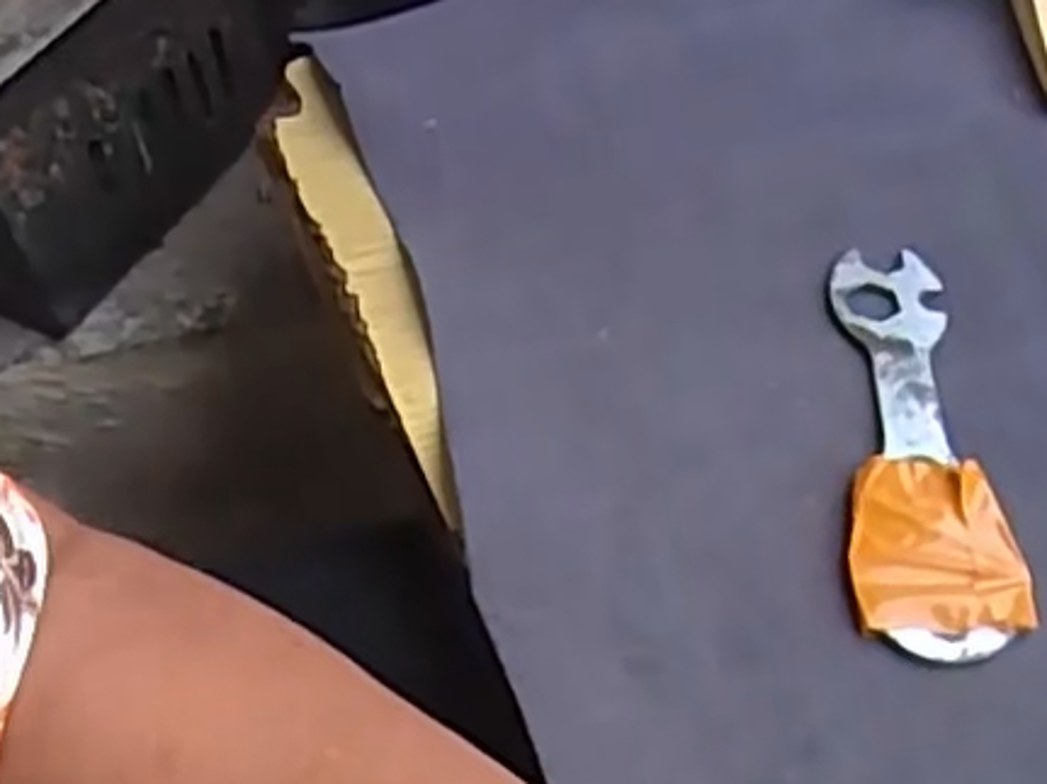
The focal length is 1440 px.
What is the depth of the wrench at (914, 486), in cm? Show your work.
Edges: (857, 250), (961, 665)
Physical size across the line of sight ≈ 10.3 cm
Size in the image = √((961 - 857)² + (665 - 250)²) = 428 px
Depth = focal length × physical size / size in the image = 1440 × 10.3 / 428 = 34.7 cm
